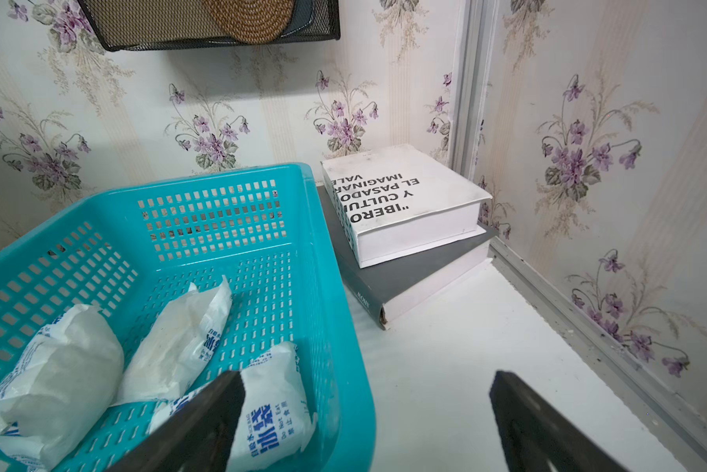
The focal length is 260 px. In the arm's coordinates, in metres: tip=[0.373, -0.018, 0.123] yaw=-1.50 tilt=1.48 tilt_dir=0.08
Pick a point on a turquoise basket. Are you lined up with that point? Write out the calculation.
Turquoise basket: at (120, 253)
Spot straight below the gripper: (366, 404)
Error right in the picture ≈ -0.295 m
Error up in the picture ≈ 0.197 m
Picture right, in the arm's axes = (cos(yaw), sin(yaw)) = (cos(-1.50), sin(-1.50)) = (0.071, -0.997)
Picture up, in the arm's axes = (-sin(yaw), cos(yaw)) = (0.997, 0.071)
Move = error right × picture right + error up × picture up = -0.295 × (0.071, -0.997) + 0.197 × (0.997, 0.071) = (0.175, 0.308) m
Goal = tip + move = (0.373, -0.018) + (0.175, 0.308) = (0.548, 0.290) m
Length of the move = √(0.175² + 0.308²) = 0.354 m
Lined up (within 0.02 m)? 0.354 ≥ 0.02, so no
